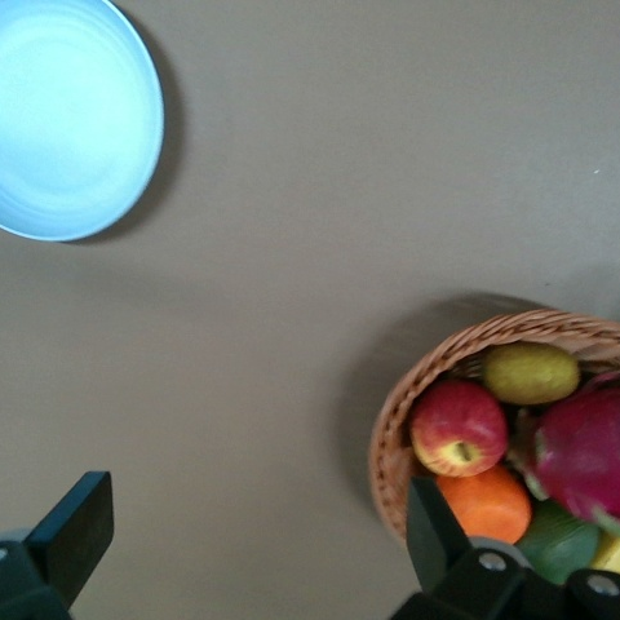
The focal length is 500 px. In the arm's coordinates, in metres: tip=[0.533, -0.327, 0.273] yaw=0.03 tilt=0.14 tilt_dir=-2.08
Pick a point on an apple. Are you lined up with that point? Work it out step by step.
Apple: at (457, 429)
Going straight down, the gripper lands at: (303, 320)
Gap right in the picture ≈ 0.115 m
Gap up in the picture ≈ -0.063 m
Picture right, in the arm's axes = (cos(yaw), sin(yaw)) = (cos(0.03), sin(0.03)) = (1.000, 0.030)
Picture up, in the arm's axes = (-sin(yaw), cos(yaw)) = (-0.030, 1.000)
Move = gap right × picture right + gap up × picture up = 0.115 × (1.000, 0.030) + (-0.063) × (-0.030, 1.000) = (0.117, -0.060) m
New position = tip + move = (0.533, -0.327) + (0.117, -0.060) = (0.650, -0.387) m
Length of the move = √(0.117² + (-0.060)²) = 0.131 m
Lined up (within 0.02 m)? 0.131 ≥ 0.02, so no
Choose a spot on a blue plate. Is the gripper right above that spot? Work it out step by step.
Blue plate: at (40, 116)
Going straight down, the gripper lands at: (303, 320)
Gap right in the picture ≈ -0.211 m
Gap up in the picture ≈ 0.172 m
Picture right, in the arm's axes = (cos(yaw), sin(yaw)) = (cos(0.03), sin(0.03)) = (1.000, 0.030)
Picture up, in the arm's axes = (-sin(yaw), cos(yaw)) = (-0.030, 1.000)
Move = gap right × picture right + gap up × picture up = -0.211 × (1.000, 0.030) + 0.172 × (-0.030, 1.000) = (-0.216, 0.166) m
New position = tip + move = (0.533, -0.327) + (-0.216, 0.166) = (0.317, -0.161) m
Length of the move = √((-0.216)² + 0.166²) = 0.272 m
Lined up (within 0.02 m)? 0.272 ≥ 0.02, so no
